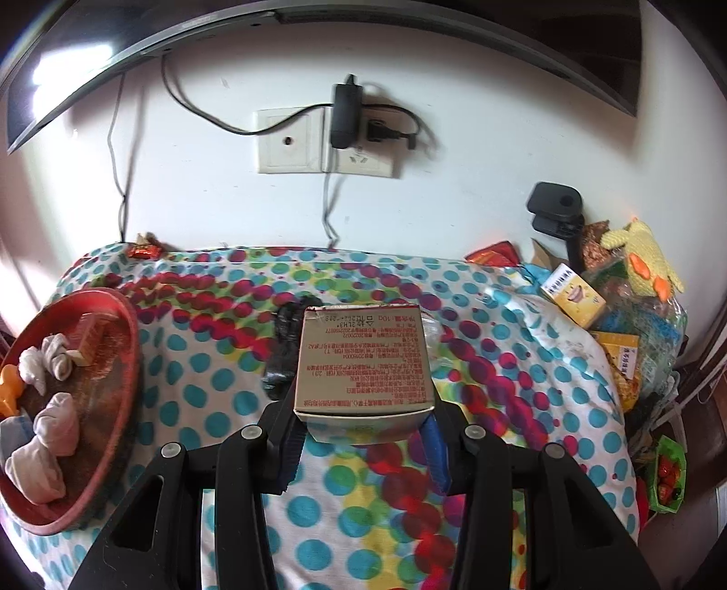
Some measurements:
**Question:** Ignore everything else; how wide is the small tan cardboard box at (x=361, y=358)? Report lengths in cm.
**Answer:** 4.5 centimetres, roughly.

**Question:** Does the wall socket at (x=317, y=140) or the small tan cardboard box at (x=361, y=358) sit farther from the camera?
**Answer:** The wall socket is farther.

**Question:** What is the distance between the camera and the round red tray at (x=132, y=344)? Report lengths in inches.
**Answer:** Close to 7.7 inches.

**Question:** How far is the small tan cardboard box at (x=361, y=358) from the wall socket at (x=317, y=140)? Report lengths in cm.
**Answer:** Estimated: 29.1 centimetres.

